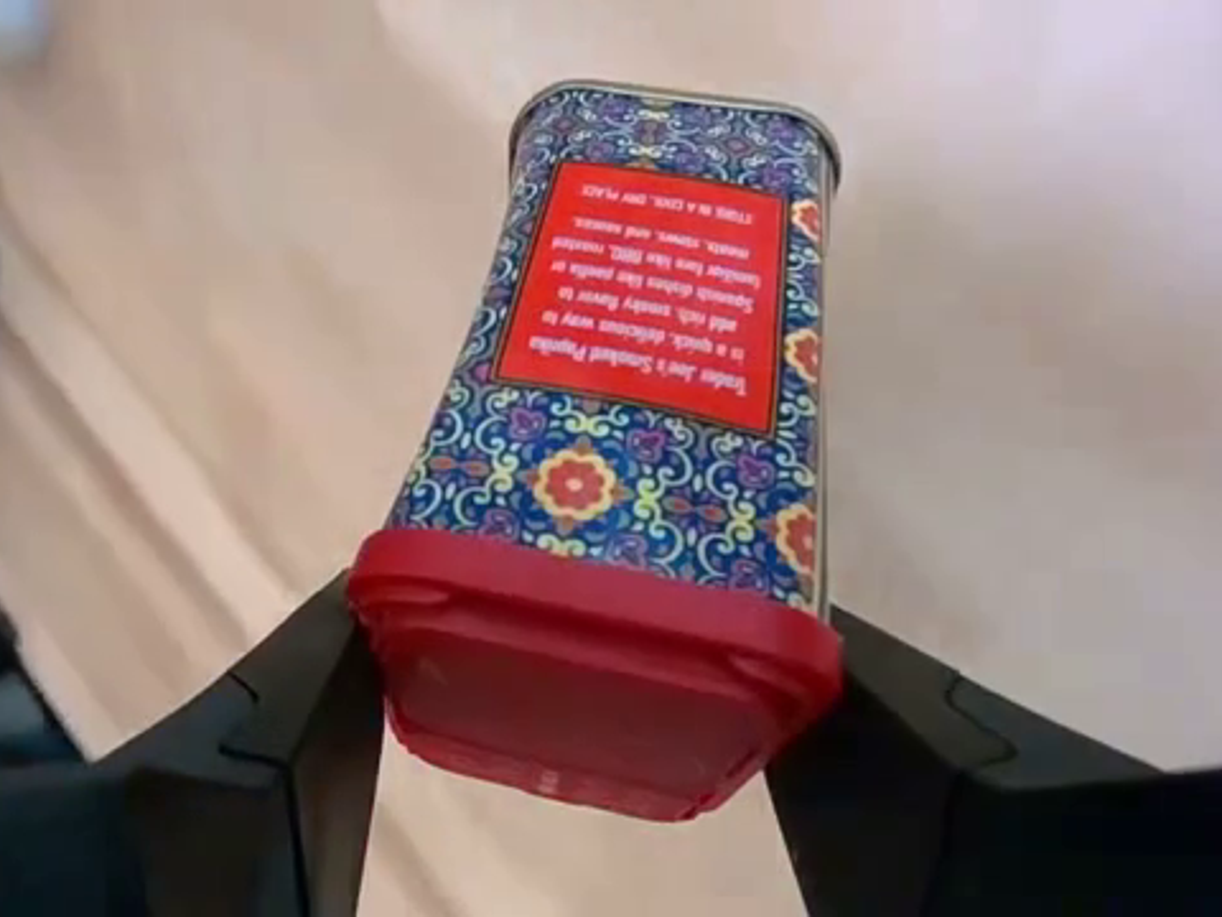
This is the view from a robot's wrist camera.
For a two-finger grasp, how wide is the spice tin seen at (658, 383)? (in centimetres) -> 3.7
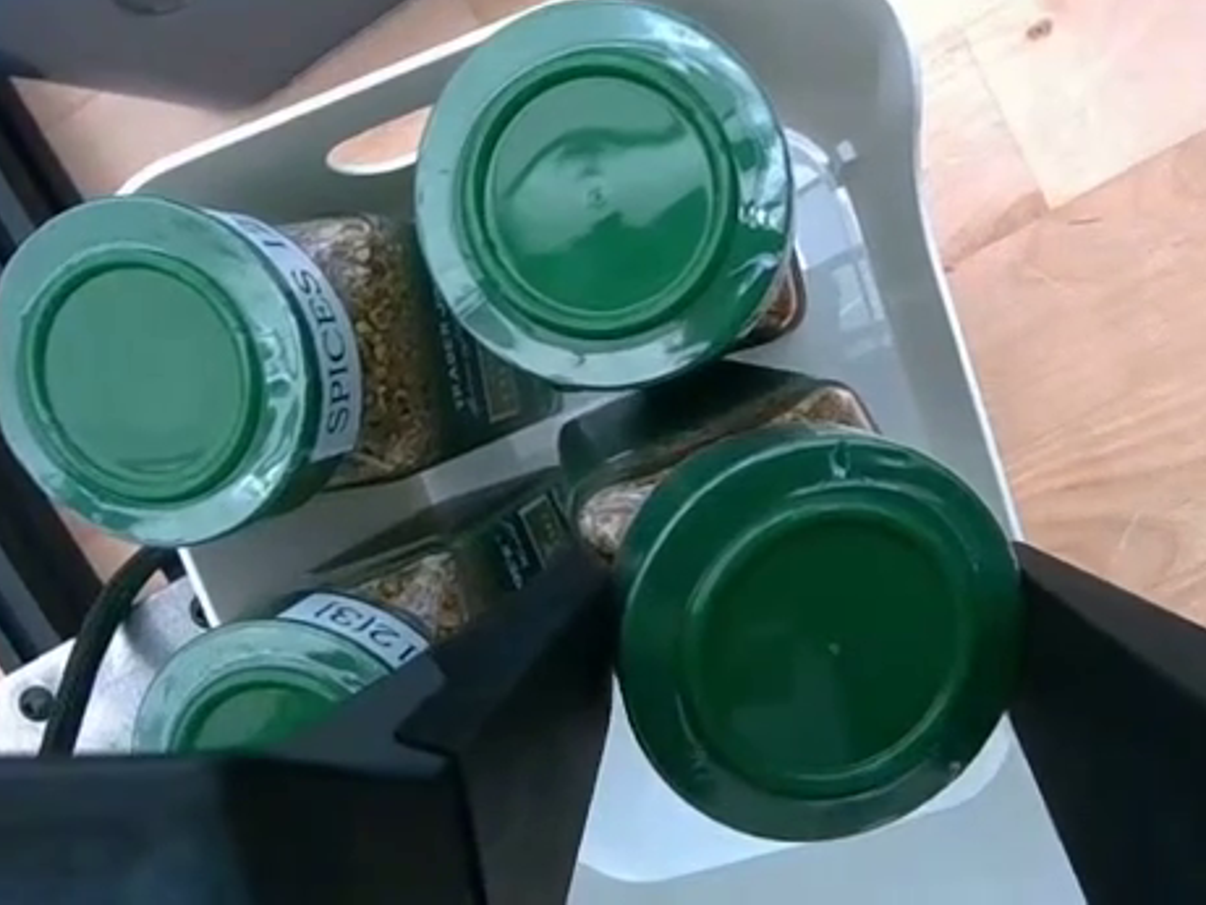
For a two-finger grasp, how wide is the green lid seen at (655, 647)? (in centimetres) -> 4.3
